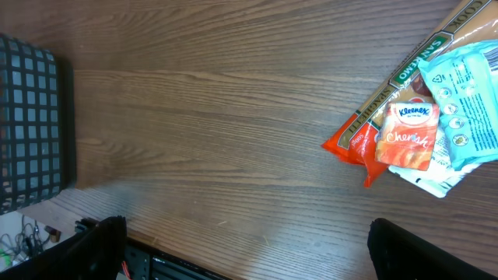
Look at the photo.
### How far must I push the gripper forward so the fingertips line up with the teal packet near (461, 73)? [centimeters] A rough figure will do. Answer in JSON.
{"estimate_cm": 20}

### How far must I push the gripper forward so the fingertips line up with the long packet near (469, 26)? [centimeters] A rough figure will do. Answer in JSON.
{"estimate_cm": 23}

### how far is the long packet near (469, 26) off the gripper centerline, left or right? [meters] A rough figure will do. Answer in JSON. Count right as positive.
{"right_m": 0.24}

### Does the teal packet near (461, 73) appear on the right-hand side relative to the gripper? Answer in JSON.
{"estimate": true}

